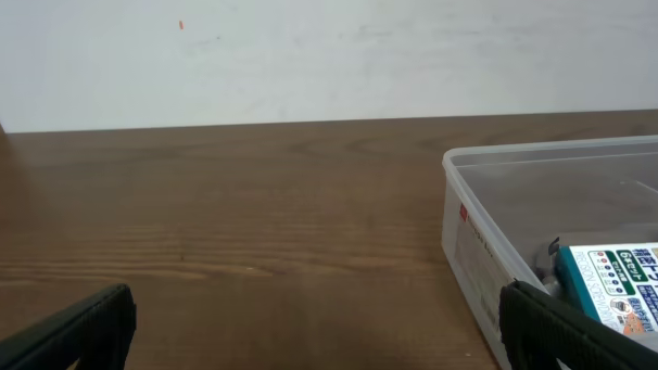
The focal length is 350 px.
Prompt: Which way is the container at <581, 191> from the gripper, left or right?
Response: Right

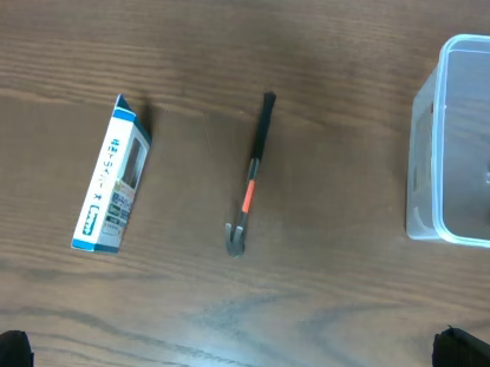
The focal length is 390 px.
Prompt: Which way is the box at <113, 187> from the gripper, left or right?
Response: Left

